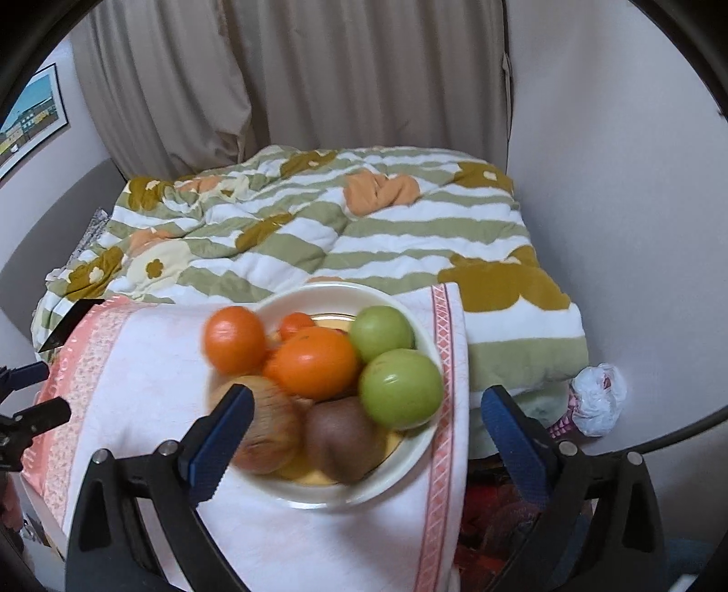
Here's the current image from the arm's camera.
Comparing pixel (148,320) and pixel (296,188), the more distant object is pixel (296,188).
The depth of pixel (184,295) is 60 centimetres.
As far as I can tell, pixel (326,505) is 15 centimetres from the camera.
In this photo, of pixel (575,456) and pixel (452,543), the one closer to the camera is pixel (575,456).
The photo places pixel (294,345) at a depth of 19 centimetres.
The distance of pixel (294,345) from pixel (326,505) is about 11 centimetres.
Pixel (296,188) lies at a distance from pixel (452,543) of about 94 centimetres.
